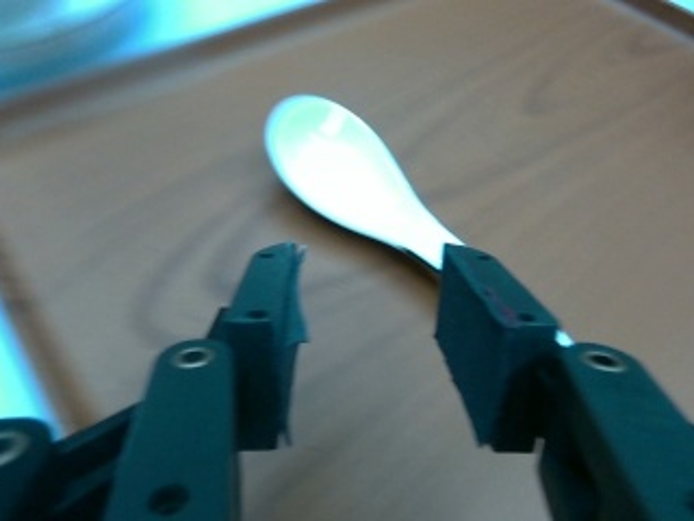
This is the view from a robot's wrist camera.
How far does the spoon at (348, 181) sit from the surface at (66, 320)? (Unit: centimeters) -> 10.8 cm
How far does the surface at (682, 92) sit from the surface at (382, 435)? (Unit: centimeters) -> 25.4 cm
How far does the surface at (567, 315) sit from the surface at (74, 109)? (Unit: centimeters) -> 21.2 cm
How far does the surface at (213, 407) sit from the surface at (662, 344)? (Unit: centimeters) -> 16.5 cm
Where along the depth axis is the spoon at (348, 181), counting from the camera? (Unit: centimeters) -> 18.1 cm
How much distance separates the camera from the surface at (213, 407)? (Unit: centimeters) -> 5.9 cm
